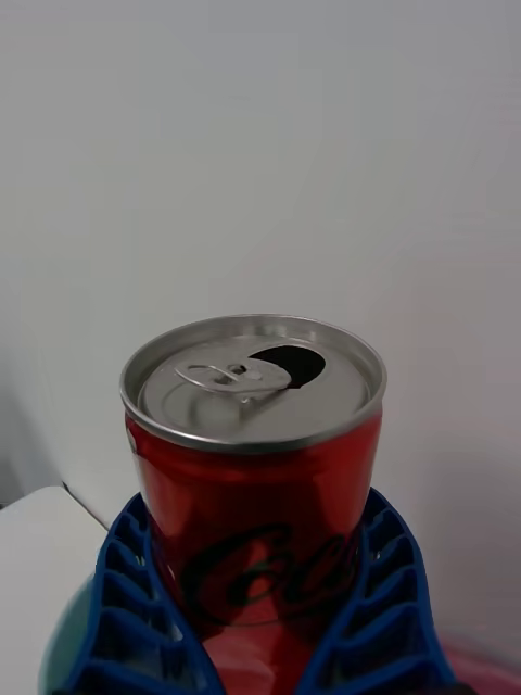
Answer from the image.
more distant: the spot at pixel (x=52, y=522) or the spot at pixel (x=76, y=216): The spot at pixel (x=52, y=522)
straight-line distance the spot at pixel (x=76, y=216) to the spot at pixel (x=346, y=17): 27 cm
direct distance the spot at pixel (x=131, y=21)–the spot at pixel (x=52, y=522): 70 cm
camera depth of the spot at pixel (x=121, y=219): 32 cm
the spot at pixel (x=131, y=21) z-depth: 25 cm
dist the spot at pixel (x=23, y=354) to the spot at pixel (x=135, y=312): 35 cm
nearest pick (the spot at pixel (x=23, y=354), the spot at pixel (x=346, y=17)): The spot at pixel (x=346, y=17)
